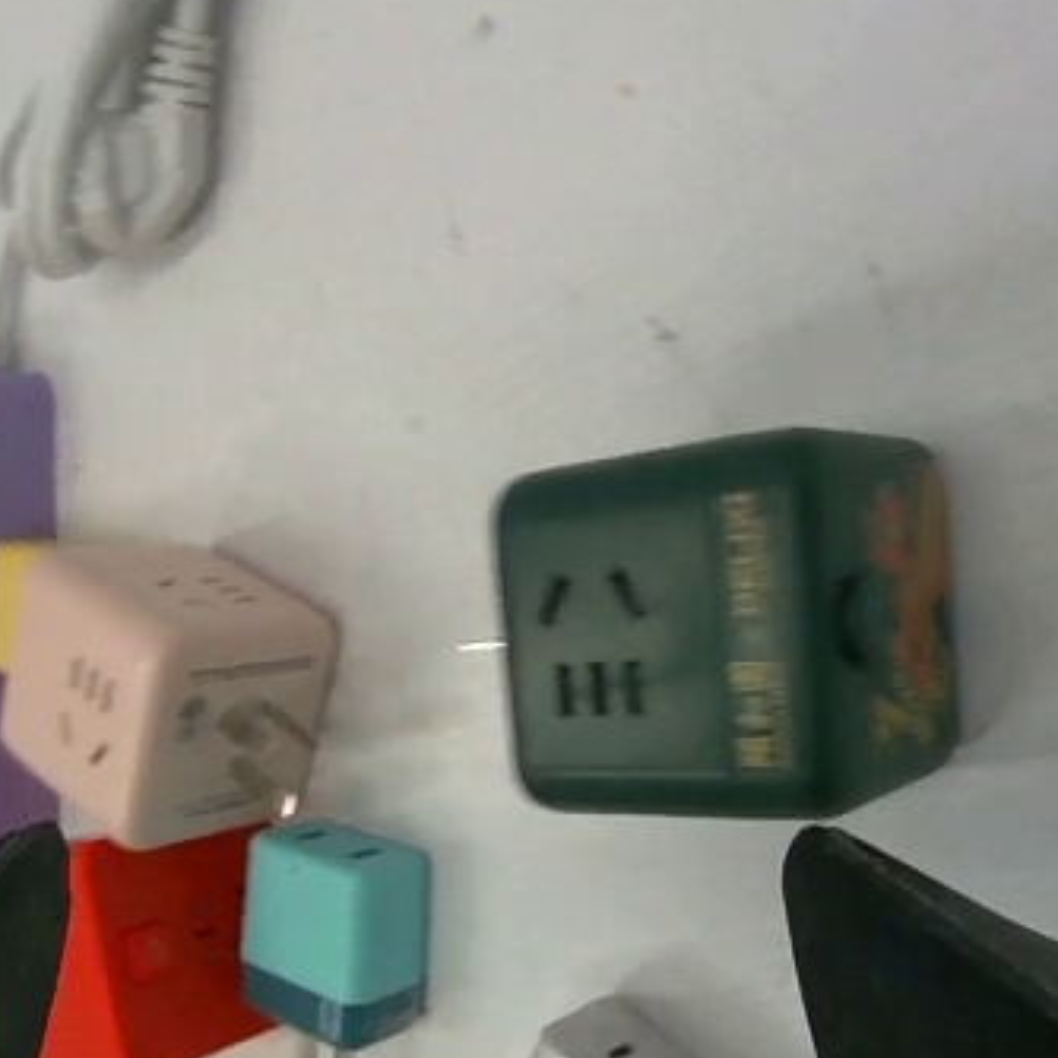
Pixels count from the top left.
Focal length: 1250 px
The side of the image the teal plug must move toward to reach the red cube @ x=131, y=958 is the left.
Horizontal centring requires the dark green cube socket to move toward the left.
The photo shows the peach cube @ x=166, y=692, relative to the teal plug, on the left.
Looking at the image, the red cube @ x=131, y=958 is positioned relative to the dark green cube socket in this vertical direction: down.
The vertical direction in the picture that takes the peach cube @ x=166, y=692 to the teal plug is down.
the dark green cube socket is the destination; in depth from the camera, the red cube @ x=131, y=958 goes closer
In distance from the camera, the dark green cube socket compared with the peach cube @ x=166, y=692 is closer.
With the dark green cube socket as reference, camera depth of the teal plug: farther.
